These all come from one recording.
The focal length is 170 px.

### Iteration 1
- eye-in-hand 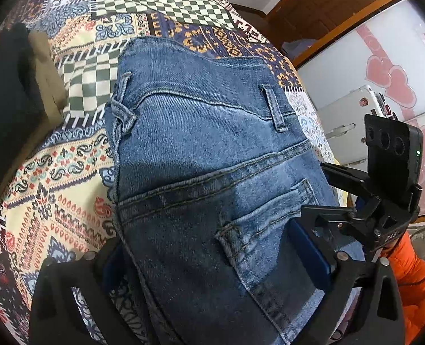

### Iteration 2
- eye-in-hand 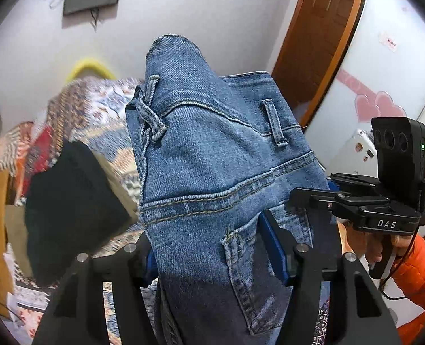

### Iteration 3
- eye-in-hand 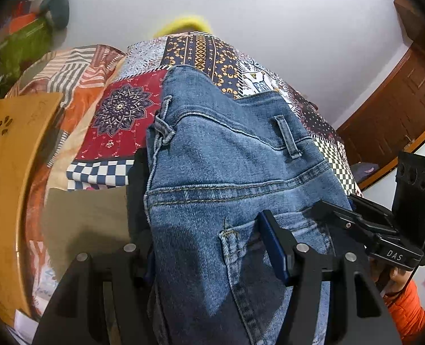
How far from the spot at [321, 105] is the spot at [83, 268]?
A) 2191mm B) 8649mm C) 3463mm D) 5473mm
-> A)
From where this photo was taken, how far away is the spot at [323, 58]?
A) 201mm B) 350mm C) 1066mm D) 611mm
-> C)
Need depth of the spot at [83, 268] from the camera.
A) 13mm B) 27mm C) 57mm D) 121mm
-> C)
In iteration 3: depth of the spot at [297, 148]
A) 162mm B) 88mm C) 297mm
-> A)
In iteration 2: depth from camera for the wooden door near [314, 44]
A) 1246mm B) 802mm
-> A)
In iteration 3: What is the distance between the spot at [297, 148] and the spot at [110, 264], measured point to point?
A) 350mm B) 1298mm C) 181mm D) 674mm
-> C)
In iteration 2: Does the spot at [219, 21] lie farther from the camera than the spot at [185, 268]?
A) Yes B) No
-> A)
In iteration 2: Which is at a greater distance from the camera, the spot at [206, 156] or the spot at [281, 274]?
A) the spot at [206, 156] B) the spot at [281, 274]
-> A)
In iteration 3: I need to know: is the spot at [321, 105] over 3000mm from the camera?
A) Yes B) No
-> B)
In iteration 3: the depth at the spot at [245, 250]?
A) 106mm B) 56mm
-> A)
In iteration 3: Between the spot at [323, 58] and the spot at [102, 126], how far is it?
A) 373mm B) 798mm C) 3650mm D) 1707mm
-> D)
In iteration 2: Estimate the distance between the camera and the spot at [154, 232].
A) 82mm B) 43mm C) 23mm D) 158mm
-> A)
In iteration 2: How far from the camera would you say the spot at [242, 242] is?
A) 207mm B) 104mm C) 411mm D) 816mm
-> B)
